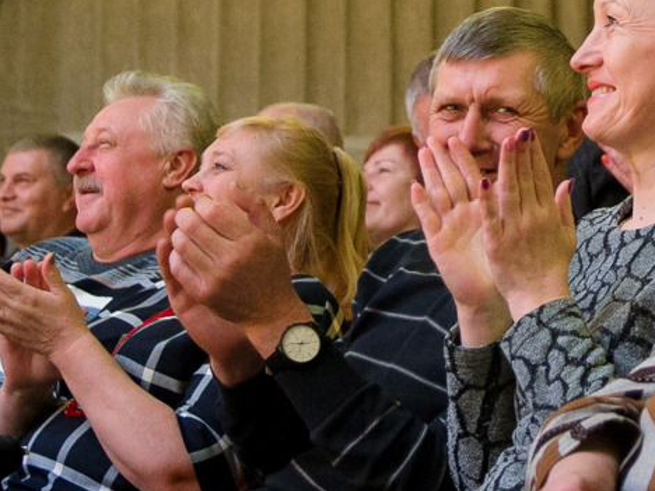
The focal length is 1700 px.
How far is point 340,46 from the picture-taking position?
6939mm

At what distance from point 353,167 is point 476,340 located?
0.93m

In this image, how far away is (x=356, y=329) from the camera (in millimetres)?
2275

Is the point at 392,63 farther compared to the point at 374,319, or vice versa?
the point at 392,63

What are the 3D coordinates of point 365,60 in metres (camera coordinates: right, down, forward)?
(0.16, -0.75, 6.96)

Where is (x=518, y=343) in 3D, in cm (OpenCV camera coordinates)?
(20, 10, 178)

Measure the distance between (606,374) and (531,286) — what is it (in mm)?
134

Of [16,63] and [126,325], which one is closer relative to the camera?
[126,325]

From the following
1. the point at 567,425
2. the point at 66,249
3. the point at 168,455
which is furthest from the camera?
the point at 66,249

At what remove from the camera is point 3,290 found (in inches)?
91.4

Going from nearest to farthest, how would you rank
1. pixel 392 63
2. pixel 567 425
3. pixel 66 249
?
pixel 567 425 < pixel 66 249 < pixel 392 63

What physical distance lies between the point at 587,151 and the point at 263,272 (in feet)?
3.59

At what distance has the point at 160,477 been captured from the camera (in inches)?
88.5

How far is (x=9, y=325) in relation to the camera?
2.34 metres

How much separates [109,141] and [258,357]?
3.01 ft

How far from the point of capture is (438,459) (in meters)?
1.97

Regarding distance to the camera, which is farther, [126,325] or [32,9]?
[32,9]

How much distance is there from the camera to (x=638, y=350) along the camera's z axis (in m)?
1.85

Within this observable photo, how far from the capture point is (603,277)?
200cm

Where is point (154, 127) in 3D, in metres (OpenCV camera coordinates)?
(-0.29, -0.20, 2.96)

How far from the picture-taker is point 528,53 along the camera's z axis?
2.33m

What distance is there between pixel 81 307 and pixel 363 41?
14.3 ft

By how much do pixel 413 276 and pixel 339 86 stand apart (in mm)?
4821
